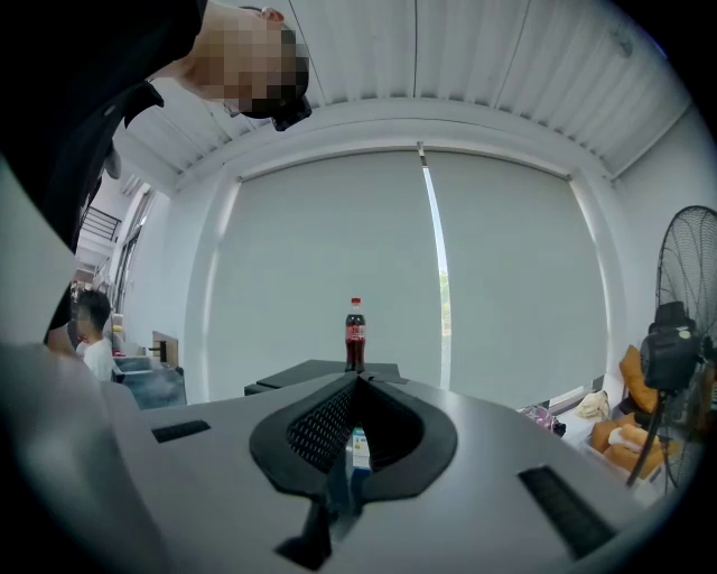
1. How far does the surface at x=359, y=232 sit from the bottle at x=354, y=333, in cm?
It comes to 73.8 cm.
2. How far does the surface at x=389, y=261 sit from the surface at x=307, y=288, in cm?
It comes to 51.9 cm.
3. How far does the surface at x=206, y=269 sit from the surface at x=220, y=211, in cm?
It comes to 54.3 cm.
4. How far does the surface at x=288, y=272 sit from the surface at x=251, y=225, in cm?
It comes to 59.2 cm.
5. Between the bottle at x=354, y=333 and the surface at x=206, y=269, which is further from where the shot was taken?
The surface at x=206, y=269 sits farther back.
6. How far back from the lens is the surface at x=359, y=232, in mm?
Its depth is about 1031 mm.
